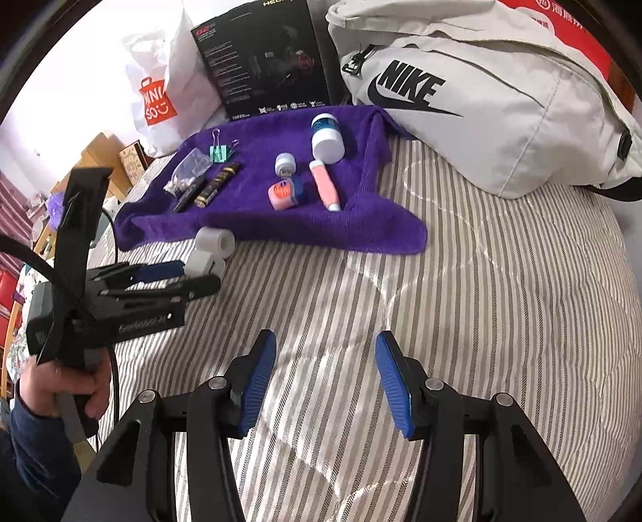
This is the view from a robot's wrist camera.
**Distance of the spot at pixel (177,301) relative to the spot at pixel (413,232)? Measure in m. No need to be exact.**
0.18 m

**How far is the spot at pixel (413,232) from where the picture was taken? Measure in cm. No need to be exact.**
19 cm

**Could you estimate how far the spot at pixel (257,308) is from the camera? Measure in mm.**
201 mm

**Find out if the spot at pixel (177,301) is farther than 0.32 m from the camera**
no

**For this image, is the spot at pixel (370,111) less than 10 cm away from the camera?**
no

